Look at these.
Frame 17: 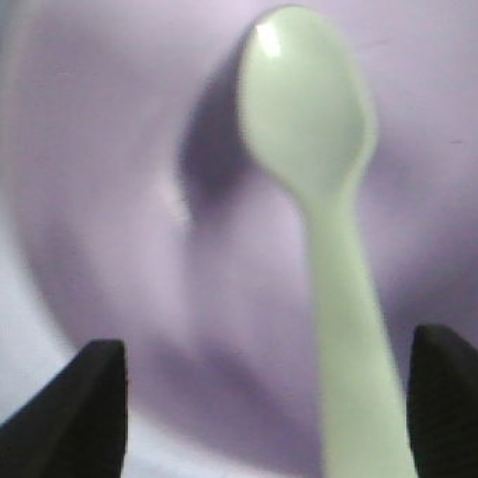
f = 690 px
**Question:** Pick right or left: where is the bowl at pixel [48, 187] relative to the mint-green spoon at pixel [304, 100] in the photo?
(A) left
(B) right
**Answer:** A

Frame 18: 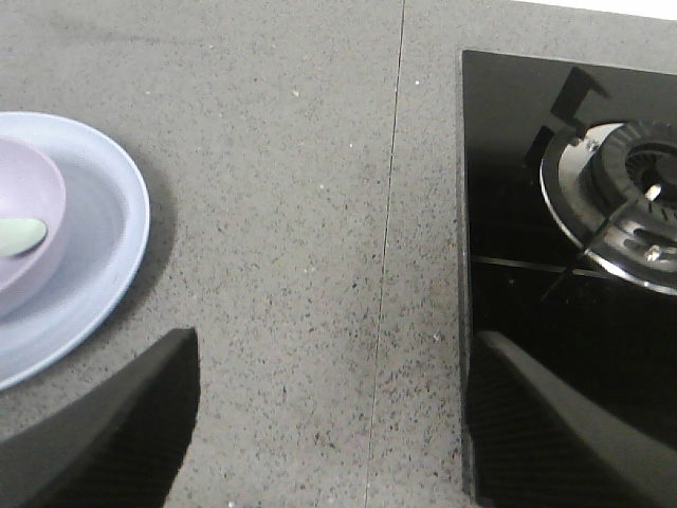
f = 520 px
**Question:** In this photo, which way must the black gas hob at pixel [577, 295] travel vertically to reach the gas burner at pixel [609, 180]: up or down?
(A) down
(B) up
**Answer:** B

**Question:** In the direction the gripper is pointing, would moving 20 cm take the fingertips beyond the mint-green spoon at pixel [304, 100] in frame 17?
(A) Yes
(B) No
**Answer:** A

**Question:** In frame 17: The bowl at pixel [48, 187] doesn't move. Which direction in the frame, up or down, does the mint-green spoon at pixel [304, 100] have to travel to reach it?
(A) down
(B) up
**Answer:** A

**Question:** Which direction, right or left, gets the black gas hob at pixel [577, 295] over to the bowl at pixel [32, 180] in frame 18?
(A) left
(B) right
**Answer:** A

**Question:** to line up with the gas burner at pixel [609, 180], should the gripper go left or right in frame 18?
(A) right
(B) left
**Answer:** A

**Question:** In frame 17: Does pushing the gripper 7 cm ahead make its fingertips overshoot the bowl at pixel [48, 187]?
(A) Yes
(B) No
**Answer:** A

